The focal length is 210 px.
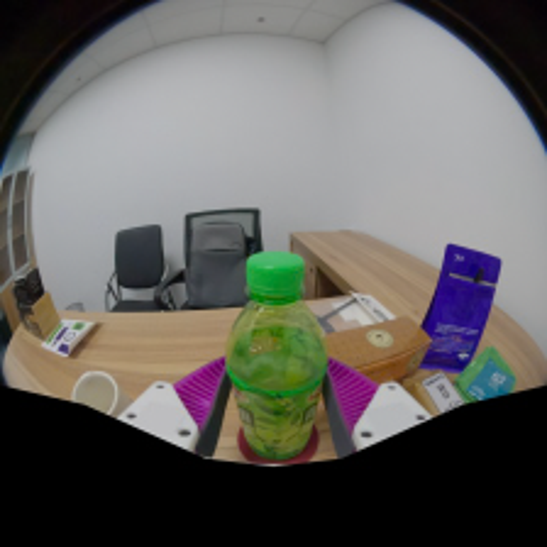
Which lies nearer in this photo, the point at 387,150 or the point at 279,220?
the point at 387,150

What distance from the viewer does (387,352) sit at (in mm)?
197

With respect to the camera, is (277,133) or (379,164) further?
(277,133)

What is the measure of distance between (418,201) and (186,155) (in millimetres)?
1377

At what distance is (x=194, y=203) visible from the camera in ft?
4.286

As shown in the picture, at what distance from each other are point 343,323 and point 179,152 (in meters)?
1.417

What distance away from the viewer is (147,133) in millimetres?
1045

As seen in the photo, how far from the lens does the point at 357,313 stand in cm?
41.0

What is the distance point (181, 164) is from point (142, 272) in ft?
2.447

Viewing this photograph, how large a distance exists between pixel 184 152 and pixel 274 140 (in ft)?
2.024

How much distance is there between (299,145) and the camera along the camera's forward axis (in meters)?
1.288

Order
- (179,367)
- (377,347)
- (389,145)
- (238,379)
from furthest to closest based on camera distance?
(389,145) → (179,367) → (377,347) → (238,379)

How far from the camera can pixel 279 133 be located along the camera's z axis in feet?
4.051

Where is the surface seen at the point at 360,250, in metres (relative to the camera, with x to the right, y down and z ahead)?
(0.359, -0.093, 0.848)

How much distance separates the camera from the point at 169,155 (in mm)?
1151

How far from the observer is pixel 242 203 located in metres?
1.371

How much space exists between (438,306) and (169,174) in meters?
1.524

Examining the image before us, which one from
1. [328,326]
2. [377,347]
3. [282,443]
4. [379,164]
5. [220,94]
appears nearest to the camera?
[282,443]

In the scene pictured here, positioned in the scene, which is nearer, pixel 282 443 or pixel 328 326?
pixel 282 443

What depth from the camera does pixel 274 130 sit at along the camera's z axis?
1.224m

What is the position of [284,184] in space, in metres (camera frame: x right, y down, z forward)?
(0.066, -0.600, 1.373)

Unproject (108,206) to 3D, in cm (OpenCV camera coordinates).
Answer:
(-123.9, -49.2, 116.0)

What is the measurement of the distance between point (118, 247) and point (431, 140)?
1775 millimetres
